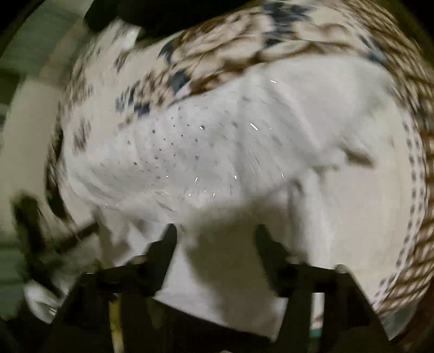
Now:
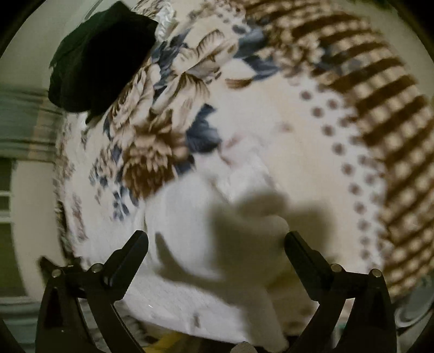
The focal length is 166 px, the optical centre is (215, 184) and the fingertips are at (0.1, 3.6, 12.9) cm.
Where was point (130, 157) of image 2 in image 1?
[205, 90]
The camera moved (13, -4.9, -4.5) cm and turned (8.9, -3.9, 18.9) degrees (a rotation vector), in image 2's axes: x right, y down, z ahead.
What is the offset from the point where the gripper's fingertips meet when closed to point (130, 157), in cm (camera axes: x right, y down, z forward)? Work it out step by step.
In image 1: (205, 90)
Lens distortion: too large to triangulate
Depth ≈ 29.6 cm
Right of the camera ≈ -16.8 cm
Down from the camera ≈ -5.4 cm
From the fingertips = (right, down, depth) - fingertips = (-16.8, -5.4, 29.6) - (0.1, 3.6, 12.9) = (-16.9, -9.0, 16.7) cm
Between the fingers? no
